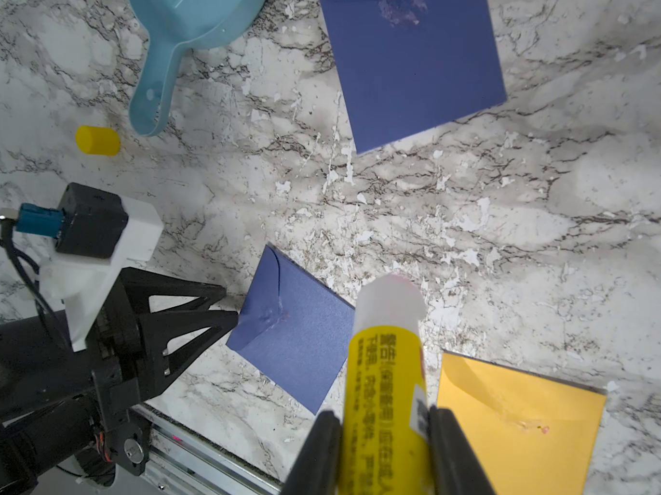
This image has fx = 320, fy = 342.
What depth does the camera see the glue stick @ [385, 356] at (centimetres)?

8.3 cm

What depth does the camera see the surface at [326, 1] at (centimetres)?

24.4 cm

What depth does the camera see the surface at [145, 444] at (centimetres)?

41.8 cm

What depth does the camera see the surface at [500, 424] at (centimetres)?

22.8 cm

